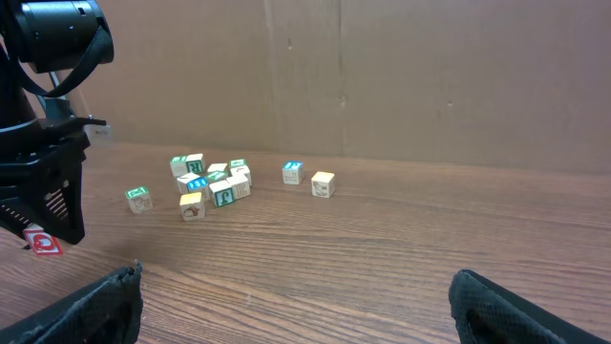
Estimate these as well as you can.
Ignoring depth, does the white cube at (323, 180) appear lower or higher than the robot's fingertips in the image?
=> higher
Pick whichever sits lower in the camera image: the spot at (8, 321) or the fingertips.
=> the spot at (8, 321)
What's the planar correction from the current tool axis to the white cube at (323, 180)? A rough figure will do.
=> 3 cm to the right and 15 cm down
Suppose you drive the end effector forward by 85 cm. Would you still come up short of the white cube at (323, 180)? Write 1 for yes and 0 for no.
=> 0
